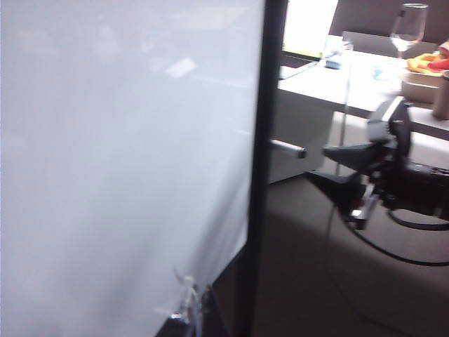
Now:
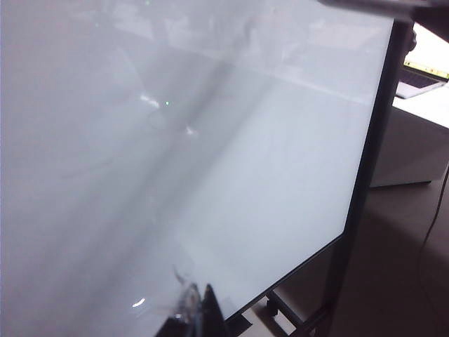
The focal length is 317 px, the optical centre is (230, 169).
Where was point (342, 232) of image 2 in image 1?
[245, 242]
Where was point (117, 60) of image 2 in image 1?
out of view
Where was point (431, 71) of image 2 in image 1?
[303, 52]
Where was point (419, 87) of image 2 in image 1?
[295, 67]
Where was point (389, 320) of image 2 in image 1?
[308, 326]
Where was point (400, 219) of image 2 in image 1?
[297, 212]
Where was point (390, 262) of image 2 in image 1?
[297, 260]
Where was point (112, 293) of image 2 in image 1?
out of view
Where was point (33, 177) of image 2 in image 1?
out of view
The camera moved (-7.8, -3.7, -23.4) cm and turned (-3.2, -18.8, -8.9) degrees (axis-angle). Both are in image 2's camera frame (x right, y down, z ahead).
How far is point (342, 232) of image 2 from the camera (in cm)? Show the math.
Match in image 1: (245, 242)
Lens distortion: small
With the camera's turn undone = (245, 242) rotated by (3.2, 18.8, 8.9) degrees = (342, 238)
Disparity in y = 238 − 232 = 6 px, too small to triangulate
Depth ≈ 74.2 cm
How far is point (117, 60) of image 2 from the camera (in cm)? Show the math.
Match in image 1: out of view, so can't triangulate
Depth ≈ 26.2 cm
